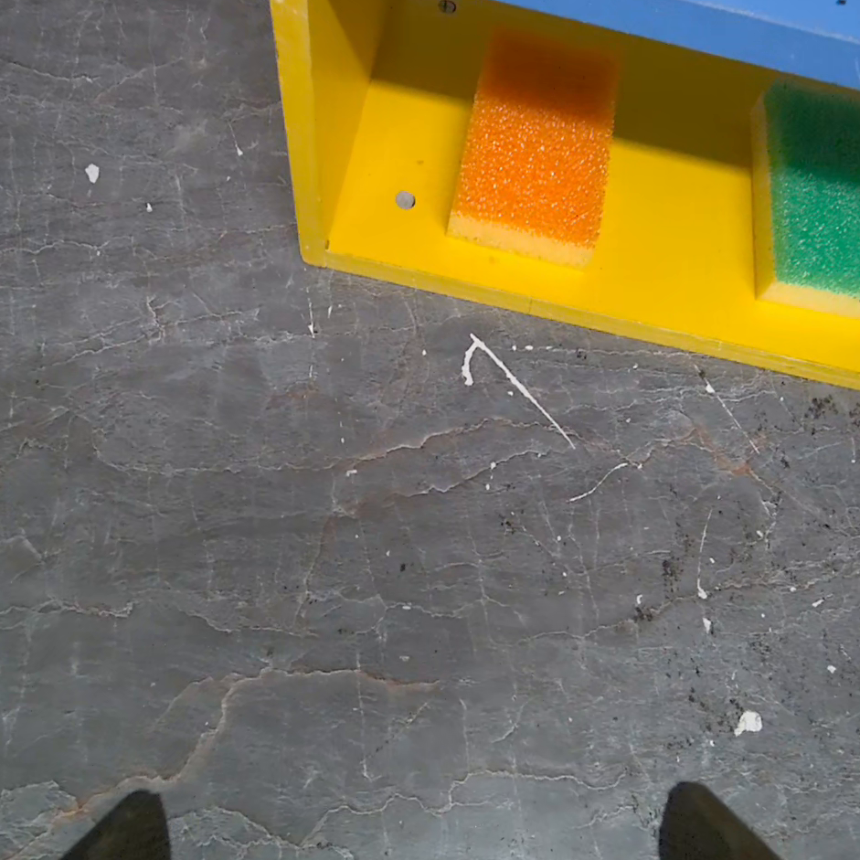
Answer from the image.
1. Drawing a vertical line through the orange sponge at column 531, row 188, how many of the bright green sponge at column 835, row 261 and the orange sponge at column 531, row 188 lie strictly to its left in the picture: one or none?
none
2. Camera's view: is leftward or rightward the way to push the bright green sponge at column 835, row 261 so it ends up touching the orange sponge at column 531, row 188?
leftward
